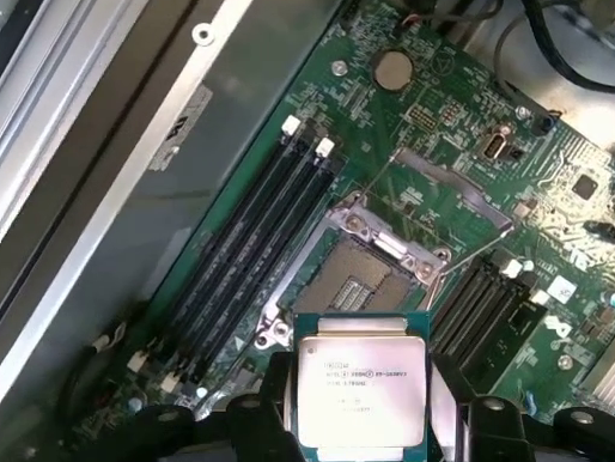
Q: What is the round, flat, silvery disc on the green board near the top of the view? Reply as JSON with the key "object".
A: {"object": "coin cell battery"}
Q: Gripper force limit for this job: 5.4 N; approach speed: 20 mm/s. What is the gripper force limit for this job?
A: 5.4 N
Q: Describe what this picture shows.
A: A gripper holds a silver-topped Intel Xeon processor over a green computer motherboard with an open socket and memory slots on both sides, inside a metal case.
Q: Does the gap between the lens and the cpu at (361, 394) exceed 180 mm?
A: no
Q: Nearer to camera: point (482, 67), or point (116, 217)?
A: point (116, 217)
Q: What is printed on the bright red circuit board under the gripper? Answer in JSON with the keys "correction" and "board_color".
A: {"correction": "The circuit board is not red; it is green.", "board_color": "green"}
